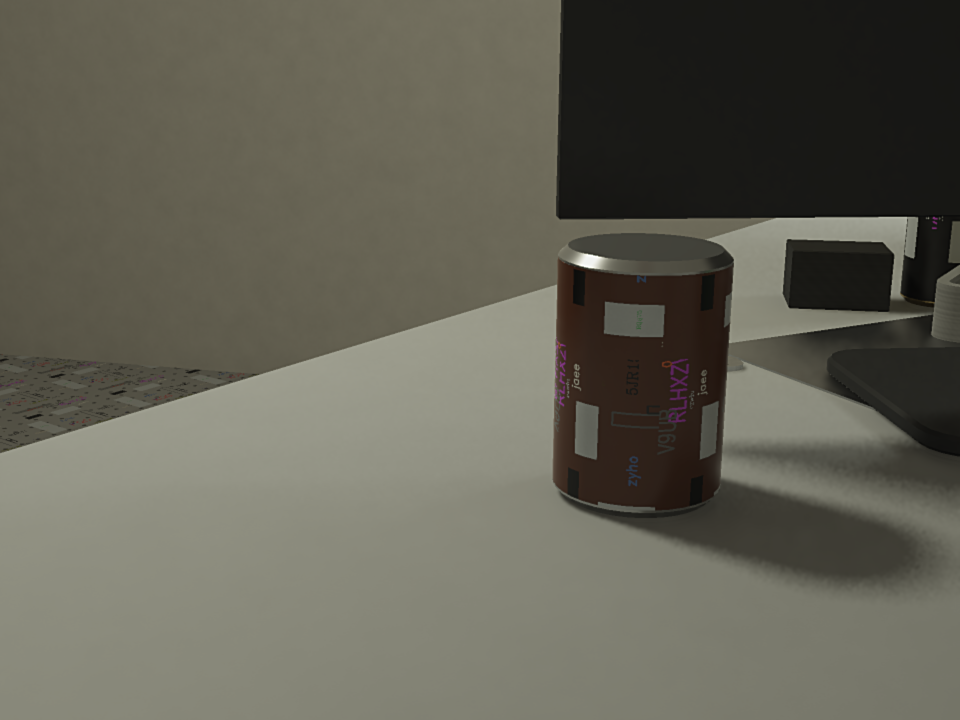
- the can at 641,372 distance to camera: 525 millimetres
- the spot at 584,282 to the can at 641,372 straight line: 43 millimetres
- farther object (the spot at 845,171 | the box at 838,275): the box at 838,275
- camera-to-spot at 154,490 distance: 572 millimetres
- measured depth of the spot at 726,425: 668 millimetres
